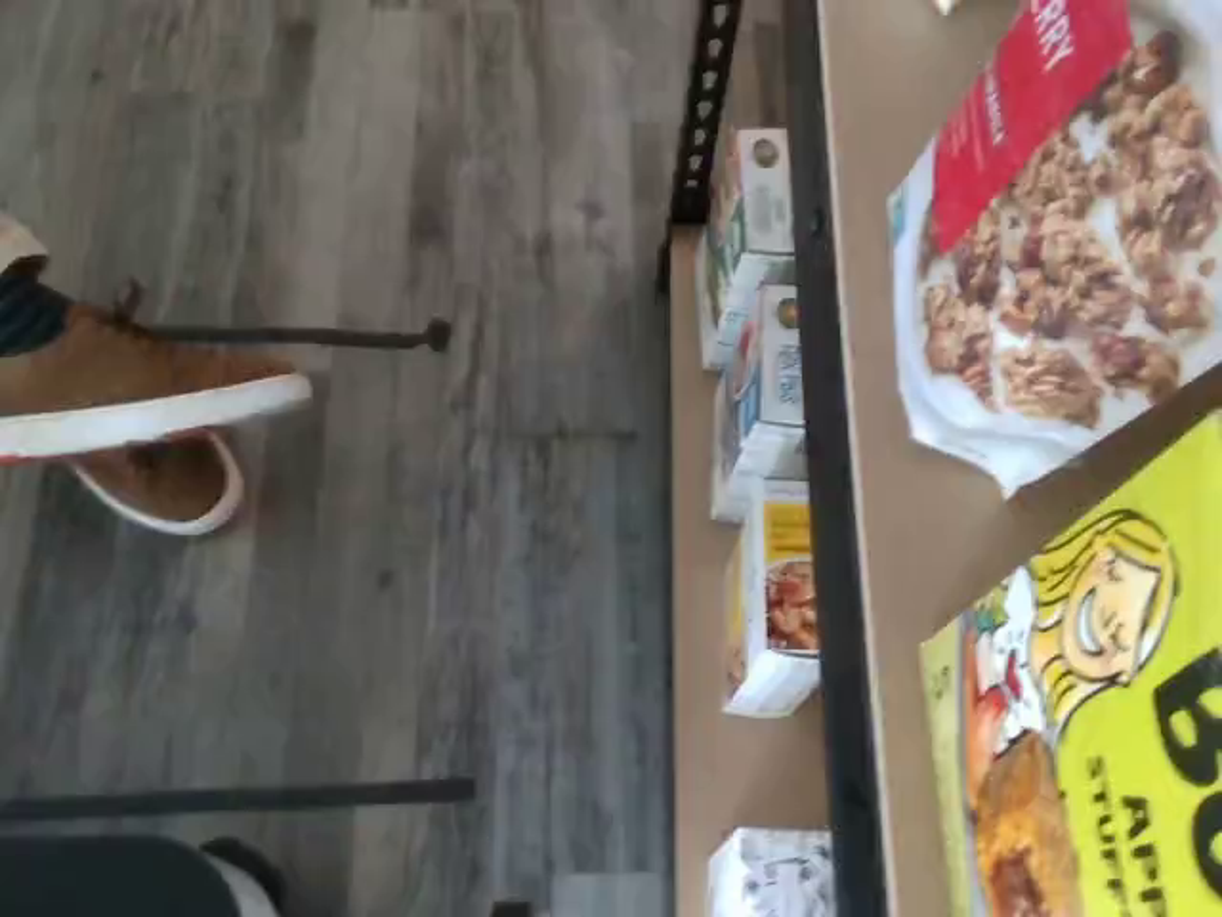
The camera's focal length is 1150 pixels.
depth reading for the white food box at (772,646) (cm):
82
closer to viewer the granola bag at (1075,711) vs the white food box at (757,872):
granola bag
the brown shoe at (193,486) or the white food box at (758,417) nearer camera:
white food box
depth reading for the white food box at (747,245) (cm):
94
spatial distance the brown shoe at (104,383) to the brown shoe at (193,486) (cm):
14
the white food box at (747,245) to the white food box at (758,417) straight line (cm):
15
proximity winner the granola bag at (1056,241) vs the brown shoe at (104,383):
granola bag
